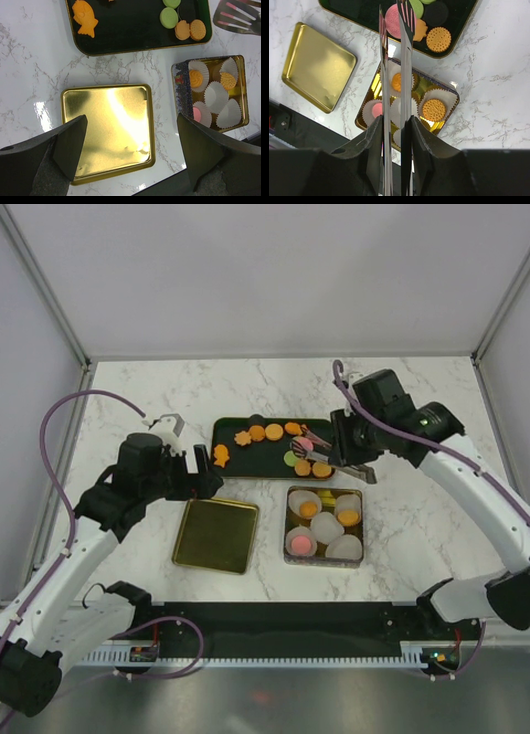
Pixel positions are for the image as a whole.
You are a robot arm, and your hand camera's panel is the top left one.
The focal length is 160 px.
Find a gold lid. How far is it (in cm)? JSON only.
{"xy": [106, 130], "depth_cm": 31.0}
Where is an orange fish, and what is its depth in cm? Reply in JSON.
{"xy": [84, 17], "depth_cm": 27.6}
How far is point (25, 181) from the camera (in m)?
0.066
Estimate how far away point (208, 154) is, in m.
0.087
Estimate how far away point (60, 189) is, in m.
0.096
